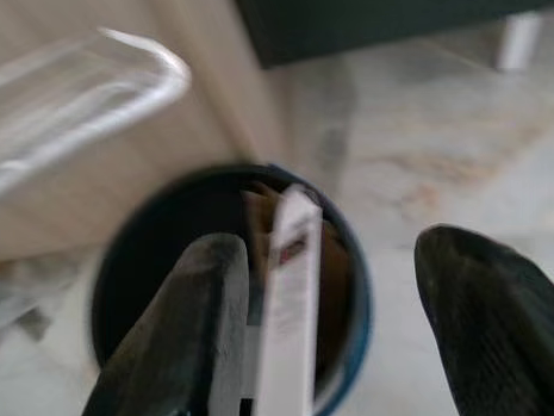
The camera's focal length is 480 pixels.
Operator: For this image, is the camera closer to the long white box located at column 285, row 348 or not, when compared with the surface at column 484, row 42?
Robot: Yes.
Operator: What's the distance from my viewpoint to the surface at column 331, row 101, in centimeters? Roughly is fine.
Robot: ~86cm.
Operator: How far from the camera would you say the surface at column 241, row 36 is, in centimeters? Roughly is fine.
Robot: ~51cm.
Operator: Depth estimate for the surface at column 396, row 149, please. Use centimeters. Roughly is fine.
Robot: ~80cm.
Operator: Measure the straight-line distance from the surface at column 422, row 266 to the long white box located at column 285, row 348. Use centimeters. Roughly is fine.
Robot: ~25cm.
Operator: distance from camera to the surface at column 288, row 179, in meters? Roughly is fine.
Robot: ~0.44m.
